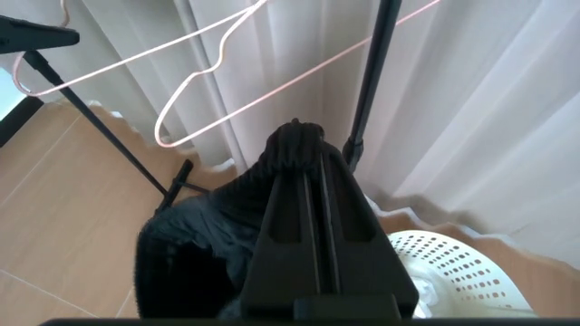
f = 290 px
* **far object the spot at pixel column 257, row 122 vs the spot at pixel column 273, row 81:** the spot at pixel column 257, row 122
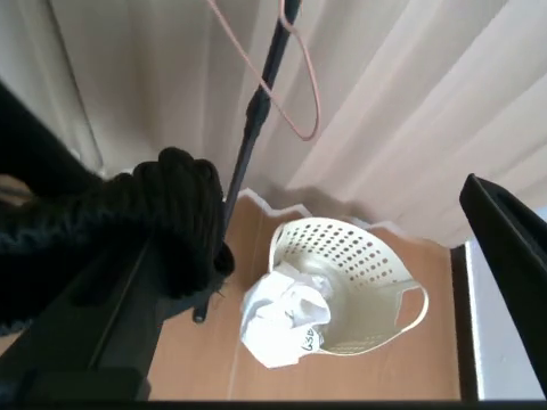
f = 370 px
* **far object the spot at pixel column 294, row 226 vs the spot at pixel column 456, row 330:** the spot at pixel column 456, row 330
